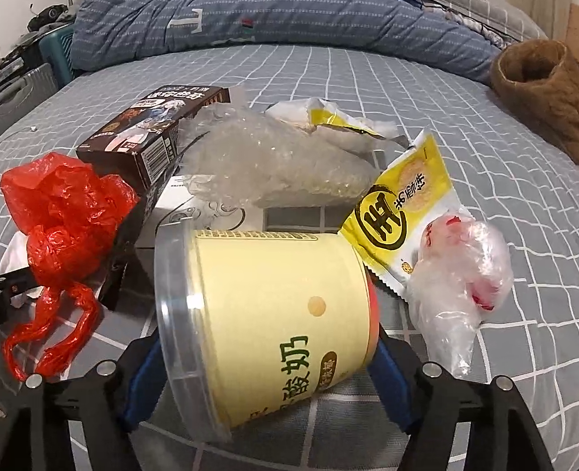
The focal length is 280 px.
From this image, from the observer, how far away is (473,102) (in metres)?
0.453

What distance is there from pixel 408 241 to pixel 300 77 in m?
0.407

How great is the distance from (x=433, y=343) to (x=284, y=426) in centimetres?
7.6

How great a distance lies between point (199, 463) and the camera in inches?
3.60

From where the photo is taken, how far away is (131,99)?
1.336 ft

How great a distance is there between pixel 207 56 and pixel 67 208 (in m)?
0.689

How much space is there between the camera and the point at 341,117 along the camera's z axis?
0.474 feet

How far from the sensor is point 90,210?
13.7cm

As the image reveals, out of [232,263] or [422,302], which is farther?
[422,302]

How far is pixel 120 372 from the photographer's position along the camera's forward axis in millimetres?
64

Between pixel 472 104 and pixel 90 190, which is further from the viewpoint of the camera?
pixel 472 104

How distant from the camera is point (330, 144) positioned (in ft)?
0.462

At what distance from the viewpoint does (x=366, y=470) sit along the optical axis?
88 millimetres

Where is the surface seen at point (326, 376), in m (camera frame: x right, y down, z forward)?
(0.013, 0.047, 0.083)

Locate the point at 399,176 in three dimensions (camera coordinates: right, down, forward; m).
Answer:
(0.072, -0.039, 0.169)

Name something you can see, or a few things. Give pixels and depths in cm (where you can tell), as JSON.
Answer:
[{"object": "yellow snack packet", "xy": [401, 206], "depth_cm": 17.6}, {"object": "red bag", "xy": [63, 220], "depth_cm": 13.0}, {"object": "pale yellow yogurt tub", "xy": [265, 310], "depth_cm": 7.3}, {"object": "brown garment", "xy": [555, 100]}, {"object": "dark snack box", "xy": [153, 129], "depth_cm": 20.1}]

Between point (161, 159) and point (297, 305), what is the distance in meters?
0.192

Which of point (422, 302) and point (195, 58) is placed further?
point (195, 58)
